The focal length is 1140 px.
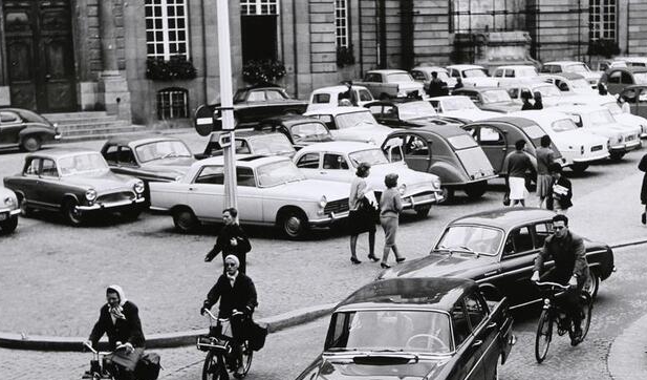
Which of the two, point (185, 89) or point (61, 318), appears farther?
point (185, 89)

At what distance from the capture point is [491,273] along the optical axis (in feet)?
46.2

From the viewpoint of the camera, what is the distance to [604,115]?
29.1 meters

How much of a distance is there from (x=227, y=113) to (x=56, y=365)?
5.89 metres

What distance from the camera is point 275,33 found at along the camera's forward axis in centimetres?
4362

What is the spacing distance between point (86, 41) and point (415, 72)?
40.6ft

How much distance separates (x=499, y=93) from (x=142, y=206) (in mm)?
14450

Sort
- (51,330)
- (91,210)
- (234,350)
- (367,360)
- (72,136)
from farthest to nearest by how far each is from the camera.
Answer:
(72,136) → (91,210) → (51,330) → (234,350) → (367,360)

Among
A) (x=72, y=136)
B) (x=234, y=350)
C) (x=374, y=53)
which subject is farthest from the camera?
(x=374, y=53)

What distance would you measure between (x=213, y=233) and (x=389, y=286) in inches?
425

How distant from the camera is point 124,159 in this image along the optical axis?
2596cm

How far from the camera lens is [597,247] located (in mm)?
15454

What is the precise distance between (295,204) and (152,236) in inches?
122

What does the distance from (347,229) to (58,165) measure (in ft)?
21.9

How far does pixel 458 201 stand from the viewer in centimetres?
2453

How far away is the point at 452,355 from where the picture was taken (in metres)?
10.4

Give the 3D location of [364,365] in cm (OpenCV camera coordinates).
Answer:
(37, 160, 1037)

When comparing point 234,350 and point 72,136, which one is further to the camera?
point 72,136

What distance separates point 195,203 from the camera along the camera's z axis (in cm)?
2202

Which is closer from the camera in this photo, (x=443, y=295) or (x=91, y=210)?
(x=443, y=295)

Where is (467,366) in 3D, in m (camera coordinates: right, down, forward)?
(1.32, 1.63, 10.45)

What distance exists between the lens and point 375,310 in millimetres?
10933

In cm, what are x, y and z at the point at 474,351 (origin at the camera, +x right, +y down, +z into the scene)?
(144, 153, 1080)
